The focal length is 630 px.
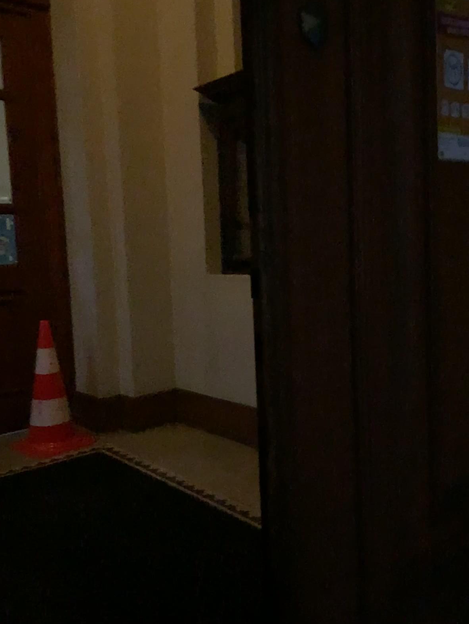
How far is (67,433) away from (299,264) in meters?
3.15

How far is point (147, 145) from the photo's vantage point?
3875 mm

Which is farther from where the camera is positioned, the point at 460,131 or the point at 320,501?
the point at 460,131

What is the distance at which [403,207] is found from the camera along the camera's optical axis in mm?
1067

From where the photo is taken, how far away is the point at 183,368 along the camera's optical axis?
13.5 feet

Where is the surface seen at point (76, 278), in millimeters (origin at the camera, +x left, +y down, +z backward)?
(1007, -210, -3992)

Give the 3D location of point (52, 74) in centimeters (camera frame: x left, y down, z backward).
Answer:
(115, -151, -395)

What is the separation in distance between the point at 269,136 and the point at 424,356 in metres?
0.50

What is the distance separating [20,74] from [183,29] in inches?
41.9

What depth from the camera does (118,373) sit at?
13.1 ft

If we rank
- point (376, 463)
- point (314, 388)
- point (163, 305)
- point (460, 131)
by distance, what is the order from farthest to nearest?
point (163, 305) → point (460, 131) → point (376, 463) → point (314, 388)

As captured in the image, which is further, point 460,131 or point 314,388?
point 460,131

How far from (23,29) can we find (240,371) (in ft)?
8.22

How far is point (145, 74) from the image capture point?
3829 millimetres

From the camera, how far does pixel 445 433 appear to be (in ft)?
3.93

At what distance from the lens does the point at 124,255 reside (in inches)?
153

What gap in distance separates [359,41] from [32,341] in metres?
3.37

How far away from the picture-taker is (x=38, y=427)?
3714 millimetres

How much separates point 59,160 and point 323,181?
3.39 meters

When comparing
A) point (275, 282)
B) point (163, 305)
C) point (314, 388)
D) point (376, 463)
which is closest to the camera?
point (275, 282)

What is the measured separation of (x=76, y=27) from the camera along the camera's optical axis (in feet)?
12.3

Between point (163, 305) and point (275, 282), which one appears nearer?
point (275, 282)

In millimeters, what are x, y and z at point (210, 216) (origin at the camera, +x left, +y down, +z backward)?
(144, -573, -3767)
